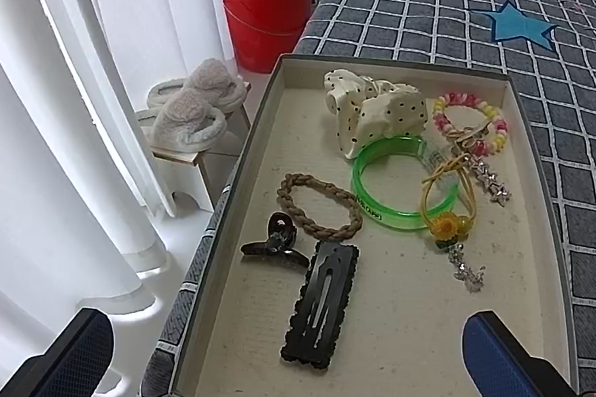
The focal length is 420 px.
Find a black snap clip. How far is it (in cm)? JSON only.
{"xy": [322, 305], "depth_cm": 23.6}
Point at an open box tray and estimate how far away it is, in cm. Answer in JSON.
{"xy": [543, 218], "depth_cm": 24.1}
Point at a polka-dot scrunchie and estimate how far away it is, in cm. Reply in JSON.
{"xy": [373, 112], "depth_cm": 27.8}
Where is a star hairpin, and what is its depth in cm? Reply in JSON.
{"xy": [492, 190], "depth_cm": 28.1}
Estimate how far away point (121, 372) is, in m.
0.786
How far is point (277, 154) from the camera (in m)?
0.326
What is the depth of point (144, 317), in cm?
86.7
